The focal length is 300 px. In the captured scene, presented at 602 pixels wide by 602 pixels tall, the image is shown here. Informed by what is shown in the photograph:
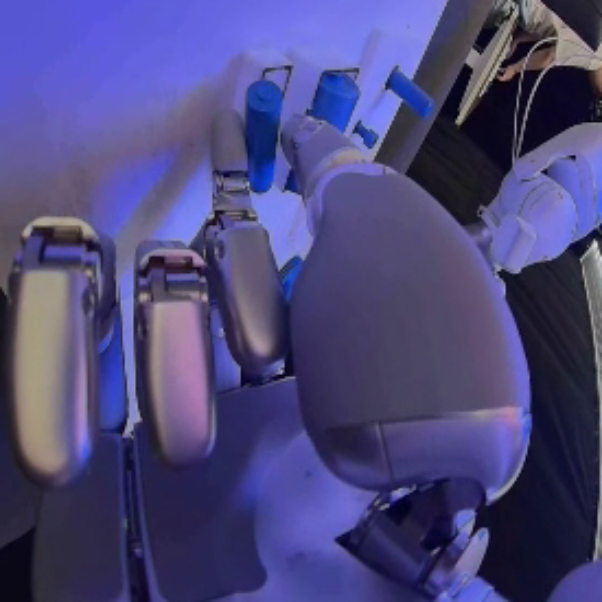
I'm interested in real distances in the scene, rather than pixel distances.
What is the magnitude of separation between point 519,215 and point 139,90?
0.403 meters

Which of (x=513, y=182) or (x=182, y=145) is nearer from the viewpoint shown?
(x=182, y=145)

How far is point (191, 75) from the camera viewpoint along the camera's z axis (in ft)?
0.295

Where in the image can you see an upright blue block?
[263, 125]

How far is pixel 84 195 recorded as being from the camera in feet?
0.285

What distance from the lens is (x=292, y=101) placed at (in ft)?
0.409

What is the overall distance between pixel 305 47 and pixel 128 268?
5.08 inches

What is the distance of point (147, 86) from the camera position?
80 mm

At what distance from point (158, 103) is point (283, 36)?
0.211 feet

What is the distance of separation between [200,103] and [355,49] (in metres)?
0.118

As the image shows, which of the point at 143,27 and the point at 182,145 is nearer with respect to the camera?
the point at 143,27

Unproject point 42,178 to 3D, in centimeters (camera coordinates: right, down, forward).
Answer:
(-8.4, -2.7, 6.9)

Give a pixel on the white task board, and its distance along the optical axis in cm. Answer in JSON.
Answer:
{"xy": [117, 16], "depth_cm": 5.6}

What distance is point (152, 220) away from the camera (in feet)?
0.413

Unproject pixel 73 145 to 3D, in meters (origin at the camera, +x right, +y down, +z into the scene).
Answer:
(-0.074, -0.036, 0.071)

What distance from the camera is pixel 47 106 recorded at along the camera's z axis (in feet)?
0.185

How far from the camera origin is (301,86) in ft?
0.396

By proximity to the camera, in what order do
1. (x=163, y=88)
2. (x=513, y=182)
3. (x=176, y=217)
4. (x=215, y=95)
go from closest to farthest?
(x=163, y=88) → (x=215, y=95) → (x=176, y=217) → (x=513, y=182)

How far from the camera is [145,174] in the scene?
104 mm
